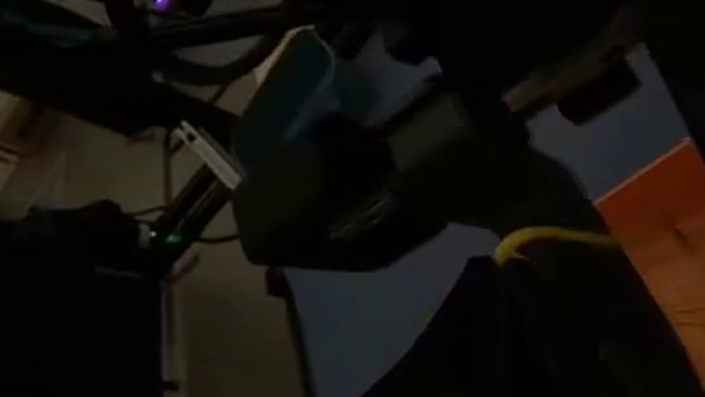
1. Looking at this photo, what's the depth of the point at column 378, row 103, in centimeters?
58.2 centimeters
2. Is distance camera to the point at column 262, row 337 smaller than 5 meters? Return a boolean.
True
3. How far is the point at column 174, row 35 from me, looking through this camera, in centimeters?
58.8 centimeters
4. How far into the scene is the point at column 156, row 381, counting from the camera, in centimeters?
253.4 centimeters
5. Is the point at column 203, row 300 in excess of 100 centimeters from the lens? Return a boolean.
True
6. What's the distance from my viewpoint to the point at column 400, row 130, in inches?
5.6 inches
